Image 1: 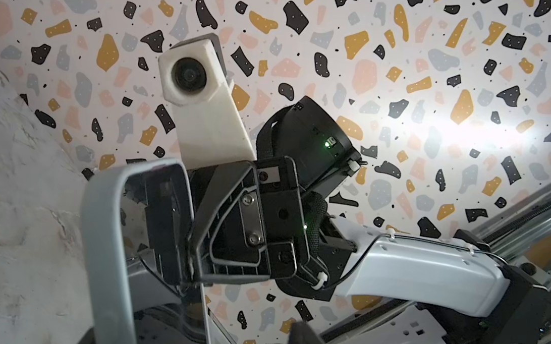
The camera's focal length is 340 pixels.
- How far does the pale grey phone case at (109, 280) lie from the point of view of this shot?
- Looks like 2.8 inches.
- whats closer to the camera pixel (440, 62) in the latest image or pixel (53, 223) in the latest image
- Pixel (53, 223) in the latest image is the nearer one.
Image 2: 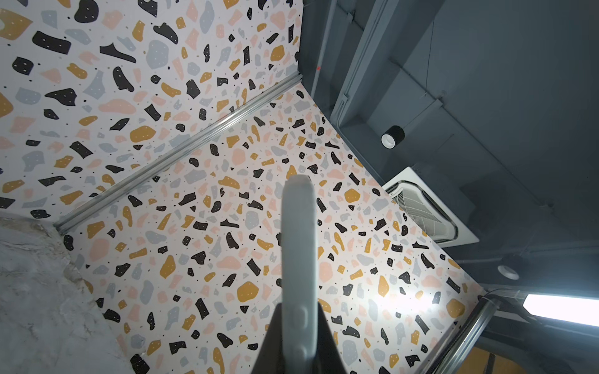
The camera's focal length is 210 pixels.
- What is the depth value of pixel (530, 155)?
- 79.2 inches.
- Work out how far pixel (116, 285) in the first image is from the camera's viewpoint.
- About 2.8 inches.
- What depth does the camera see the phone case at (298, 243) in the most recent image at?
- I'd estimate 2.5 inches.
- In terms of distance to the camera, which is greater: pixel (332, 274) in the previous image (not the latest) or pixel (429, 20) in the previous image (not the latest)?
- Pixel (429, 20) in the previous image (not the latest) is further.
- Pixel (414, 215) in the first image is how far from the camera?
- Close to 32.0 inches.
